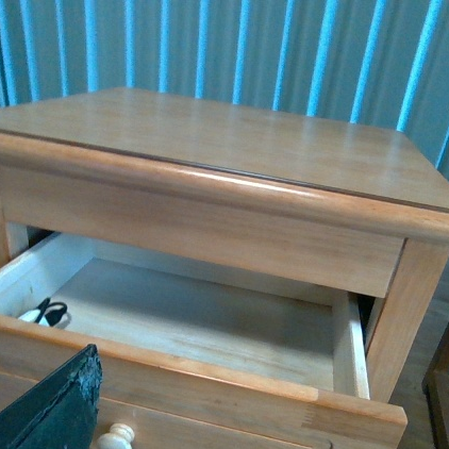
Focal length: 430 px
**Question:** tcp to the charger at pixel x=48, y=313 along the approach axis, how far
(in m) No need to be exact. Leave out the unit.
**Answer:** 0.27

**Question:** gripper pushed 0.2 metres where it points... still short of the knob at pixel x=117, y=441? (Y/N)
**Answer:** N

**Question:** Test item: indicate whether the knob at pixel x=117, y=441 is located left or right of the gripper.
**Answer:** left

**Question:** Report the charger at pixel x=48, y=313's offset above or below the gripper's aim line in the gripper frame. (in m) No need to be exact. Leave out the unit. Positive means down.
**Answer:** 0.20

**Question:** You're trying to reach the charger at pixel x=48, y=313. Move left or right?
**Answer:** left

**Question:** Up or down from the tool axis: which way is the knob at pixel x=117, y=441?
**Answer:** down

